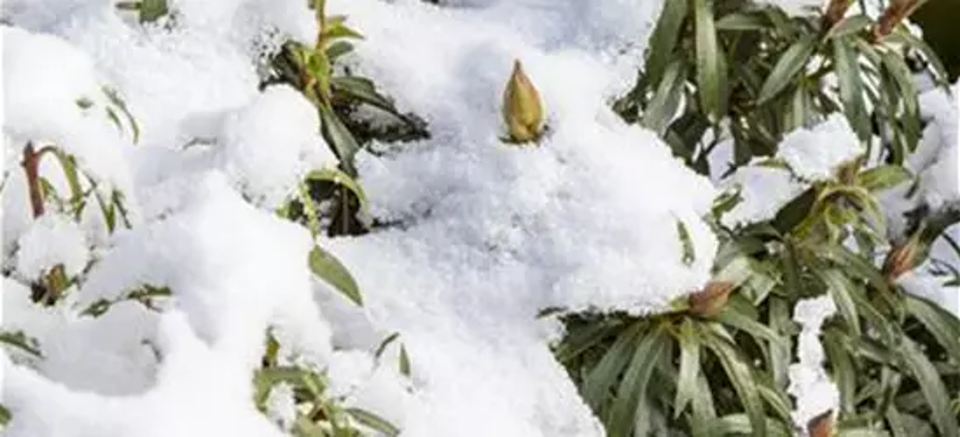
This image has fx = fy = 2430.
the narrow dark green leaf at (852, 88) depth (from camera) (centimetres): 116.1
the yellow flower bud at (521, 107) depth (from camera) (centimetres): 108.3
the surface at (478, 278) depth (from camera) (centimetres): 107.9
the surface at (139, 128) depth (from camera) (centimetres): 107.7
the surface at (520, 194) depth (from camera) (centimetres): 108.6
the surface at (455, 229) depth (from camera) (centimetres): 109.5
